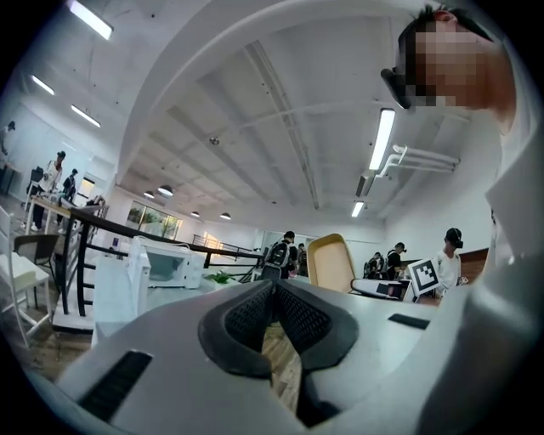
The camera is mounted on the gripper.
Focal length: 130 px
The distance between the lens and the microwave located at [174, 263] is 0.79 metres.
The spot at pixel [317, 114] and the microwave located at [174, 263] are 2.83 metres apart.
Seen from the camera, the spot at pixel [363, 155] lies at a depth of 2.32 metres.
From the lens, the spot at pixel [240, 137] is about 2.86 metres away.
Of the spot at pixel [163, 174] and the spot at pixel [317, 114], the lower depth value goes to the spot at pixel [317, 114].
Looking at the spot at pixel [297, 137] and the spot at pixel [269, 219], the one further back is the spot at pixel [269, 219].
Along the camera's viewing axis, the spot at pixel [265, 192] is 5.94 metres out.
